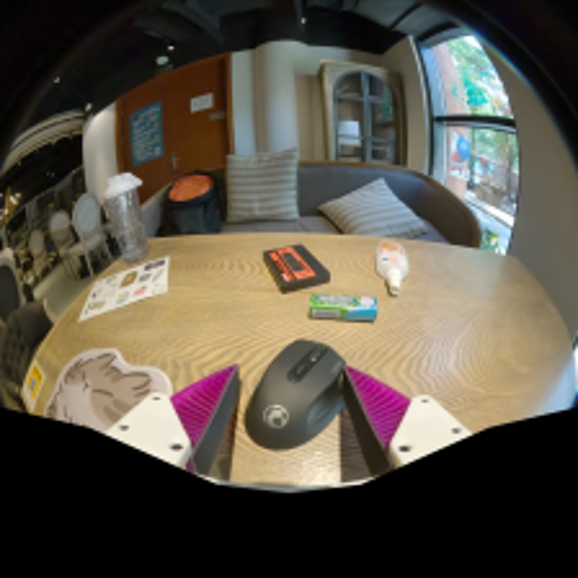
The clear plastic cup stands 8.3 in high.
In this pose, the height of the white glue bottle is 1.0 in.
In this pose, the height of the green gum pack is 0.8 in.
